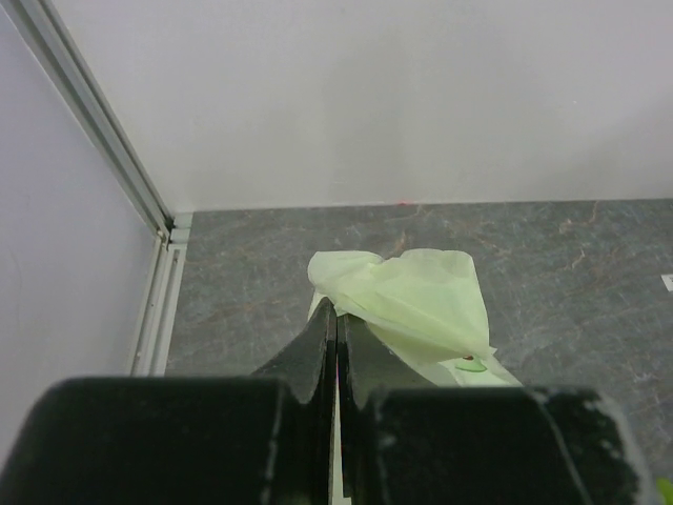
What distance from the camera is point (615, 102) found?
21.13 inches

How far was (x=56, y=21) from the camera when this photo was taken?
0.411m

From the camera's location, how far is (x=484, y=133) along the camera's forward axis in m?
0.572

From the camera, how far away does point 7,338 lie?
0.376 meters

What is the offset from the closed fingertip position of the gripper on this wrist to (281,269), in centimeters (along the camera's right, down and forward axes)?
(-9.0, 0.6, 47.2)

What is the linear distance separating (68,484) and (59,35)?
0.537 meters

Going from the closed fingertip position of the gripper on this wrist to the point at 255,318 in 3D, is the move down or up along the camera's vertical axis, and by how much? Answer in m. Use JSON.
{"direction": "down", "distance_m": 0.072}

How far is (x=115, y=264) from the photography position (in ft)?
1.846

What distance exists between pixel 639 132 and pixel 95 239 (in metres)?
0.756

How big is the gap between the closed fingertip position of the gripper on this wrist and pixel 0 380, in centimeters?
38.8

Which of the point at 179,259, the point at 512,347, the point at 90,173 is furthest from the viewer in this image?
the point at 179,259

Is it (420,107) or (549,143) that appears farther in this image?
(549,143)

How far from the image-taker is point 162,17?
423mm

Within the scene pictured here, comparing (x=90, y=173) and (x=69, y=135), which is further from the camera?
(x=90, y=173)

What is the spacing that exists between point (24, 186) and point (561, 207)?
0.738 metres

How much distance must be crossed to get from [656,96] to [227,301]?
2.096ft

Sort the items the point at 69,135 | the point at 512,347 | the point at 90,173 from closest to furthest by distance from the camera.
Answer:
the point at 69,135 → the point at 90,173 → the point at 512,347

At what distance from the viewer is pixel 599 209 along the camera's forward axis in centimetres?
68.8

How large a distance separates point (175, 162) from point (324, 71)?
0.862 feet

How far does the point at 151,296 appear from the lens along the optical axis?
24.62 inches

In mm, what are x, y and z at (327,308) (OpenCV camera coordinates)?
(-5, 18, 133)

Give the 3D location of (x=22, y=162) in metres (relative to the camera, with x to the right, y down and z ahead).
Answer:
(-0.311, -0.089, 0.396)

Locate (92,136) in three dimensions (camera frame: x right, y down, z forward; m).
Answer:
(-0.310, -0.145, 0.504)

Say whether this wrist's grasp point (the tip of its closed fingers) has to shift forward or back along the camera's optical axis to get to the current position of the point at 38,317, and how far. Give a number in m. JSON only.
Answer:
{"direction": "forward", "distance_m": 0.264}

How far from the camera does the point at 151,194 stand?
24.95 inches

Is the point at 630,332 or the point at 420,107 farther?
the point at 630,332

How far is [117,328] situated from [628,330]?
2.340 feet
